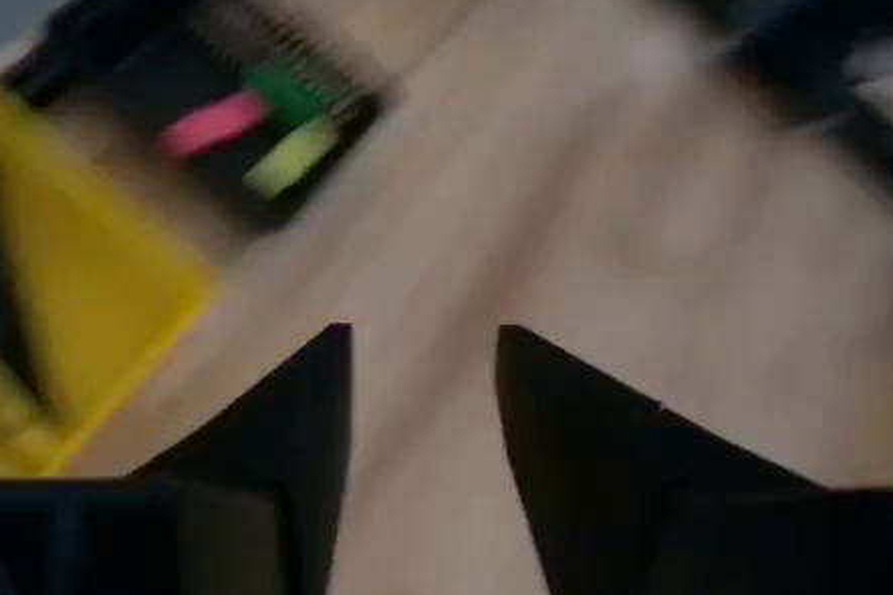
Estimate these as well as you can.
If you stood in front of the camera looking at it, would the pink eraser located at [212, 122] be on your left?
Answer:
No.
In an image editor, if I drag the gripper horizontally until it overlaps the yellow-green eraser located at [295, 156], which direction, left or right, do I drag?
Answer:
Left.
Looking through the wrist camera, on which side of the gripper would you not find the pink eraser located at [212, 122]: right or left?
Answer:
Right.
